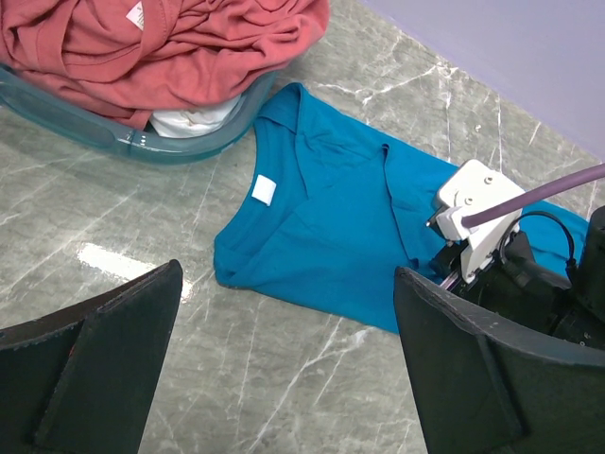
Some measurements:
Q1. From where the camera stands, is the basket at 114,137 or the spot at 271,101 closer?
(A) the basket at 114,137
(B) the spot at 271,101
A1. (A)

Q2. distance from camera to the small white tag at 263,189?
(A) 38.0cm
(B) 128.7cm
(C) 69.9cm
A2. (A)

Q3. In terms of depth, which comes first from the camera: the spot at 180,398 or the spot at 467,57?
(A) the spot at 467,57
(B) the spot at 180,398
A3. (B)

Q4. How much distance separates the camera from the spot at 197,66?
(A) 33.4cm
(B) 135.5cm
(C) 67.3cm
(D) 16.6cm
A4. (A)

Q5. Where along the depth axis is the spot at 74,109, counting from the camera?
(A) 26.3cm
(B) 106.3cm
(C) 41.9cm
(D) 66.8cm
A5. (A)

Q6. Tell me whether the spot at 598,113 is closer to the camera than the spot at 250,91.
(A) No
(B) Yes
A6. (A)

